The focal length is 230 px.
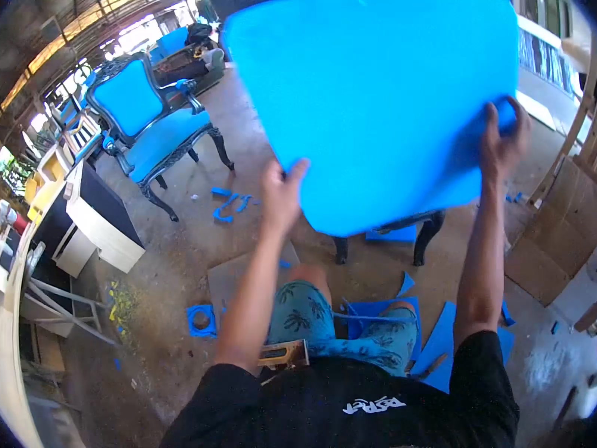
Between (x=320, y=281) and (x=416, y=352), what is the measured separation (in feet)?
1.528

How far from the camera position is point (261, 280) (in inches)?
13.81

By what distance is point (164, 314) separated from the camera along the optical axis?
3.359 ft

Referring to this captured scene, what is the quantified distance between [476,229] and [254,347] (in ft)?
1.343

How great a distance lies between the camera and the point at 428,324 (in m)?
0.752

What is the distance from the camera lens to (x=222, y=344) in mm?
319

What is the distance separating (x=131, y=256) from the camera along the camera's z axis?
4.003 ft

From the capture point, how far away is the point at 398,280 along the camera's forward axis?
2.865ft

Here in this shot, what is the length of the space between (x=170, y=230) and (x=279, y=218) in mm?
1325

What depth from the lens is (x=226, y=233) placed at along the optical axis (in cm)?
126.8

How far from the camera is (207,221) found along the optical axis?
1351 mm

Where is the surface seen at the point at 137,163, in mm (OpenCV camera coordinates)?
(-904, -338, 1028)

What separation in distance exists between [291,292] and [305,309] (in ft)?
0.206

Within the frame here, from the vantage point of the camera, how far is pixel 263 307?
1.159 ft

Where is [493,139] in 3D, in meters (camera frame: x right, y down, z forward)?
(0.291, -0.124, 0.230)

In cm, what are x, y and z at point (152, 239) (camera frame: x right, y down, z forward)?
(-102.4, 11.5, 137.3)
